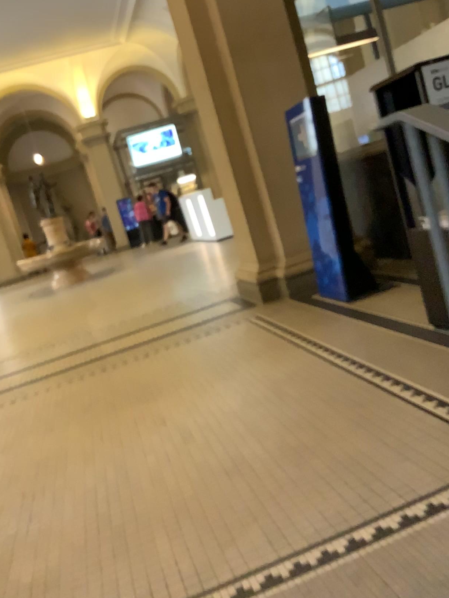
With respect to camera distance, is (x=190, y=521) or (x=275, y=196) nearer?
(x=190, y=521)

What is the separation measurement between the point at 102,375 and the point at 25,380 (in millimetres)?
852

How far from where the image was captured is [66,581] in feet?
5.86

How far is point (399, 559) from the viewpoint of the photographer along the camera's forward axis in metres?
1.48

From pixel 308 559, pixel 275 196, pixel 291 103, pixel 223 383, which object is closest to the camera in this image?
pixel 308 559

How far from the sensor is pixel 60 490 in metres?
2.42

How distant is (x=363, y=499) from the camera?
1764mm

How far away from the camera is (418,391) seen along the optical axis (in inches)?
94.3

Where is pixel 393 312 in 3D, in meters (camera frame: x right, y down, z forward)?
(1.02, 0.08, 3.61)

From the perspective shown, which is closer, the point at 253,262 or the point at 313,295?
the point at 313,295

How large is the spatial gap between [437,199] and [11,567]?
184 centimetres

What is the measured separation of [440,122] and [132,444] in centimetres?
232

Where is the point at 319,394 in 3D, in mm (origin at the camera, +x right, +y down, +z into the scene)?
(421, 425, 2659)

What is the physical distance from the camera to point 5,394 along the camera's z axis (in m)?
4.36

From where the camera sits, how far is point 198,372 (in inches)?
138

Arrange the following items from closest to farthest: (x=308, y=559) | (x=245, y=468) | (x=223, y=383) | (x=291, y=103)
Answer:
1. (x=308, y=559)
2. (x=245, y=468)
3. (x=223, y=383)
4. (x=291, y=103)

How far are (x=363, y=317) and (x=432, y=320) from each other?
558 millimetres

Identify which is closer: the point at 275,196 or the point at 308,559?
the point at 308,559

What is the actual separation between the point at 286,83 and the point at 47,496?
3366mm

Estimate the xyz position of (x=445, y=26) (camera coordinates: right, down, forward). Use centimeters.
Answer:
(142, -175, 380)

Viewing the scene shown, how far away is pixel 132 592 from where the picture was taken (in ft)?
5.38

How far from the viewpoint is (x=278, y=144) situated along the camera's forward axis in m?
4.58

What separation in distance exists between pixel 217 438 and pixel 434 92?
1.76 m
